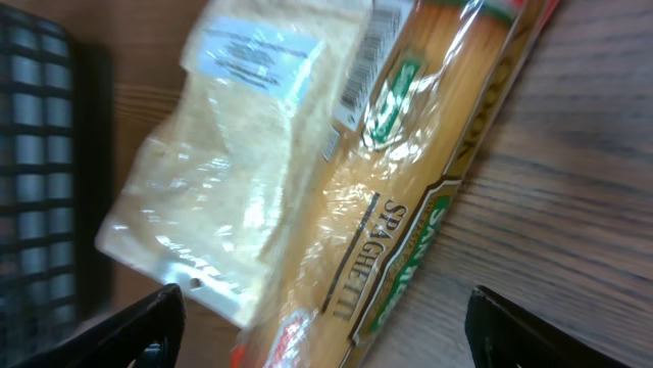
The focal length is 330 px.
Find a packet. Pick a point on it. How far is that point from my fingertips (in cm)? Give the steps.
Where the fingertips would meet: pixel (322, 304), depth ≈ 9.5 cm
Packet: pixel (434, 72), depth ≈ 10.0 cm
Ahead = object depth - fingertip depth = 10.0 - 9.5 = 0.5 cm
Right of the fingertips ≈ 3.4 cm
Down from the fingertips ≈ -6.8 cm
Straight-line distance = √(ahead² + right² + down²) = √(0.5² + 3.4² + (-6.8)²) = 7.6 cm
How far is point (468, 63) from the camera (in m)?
0.098
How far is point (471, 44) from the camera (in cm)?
9.6
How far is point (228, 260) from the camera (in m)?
0.213
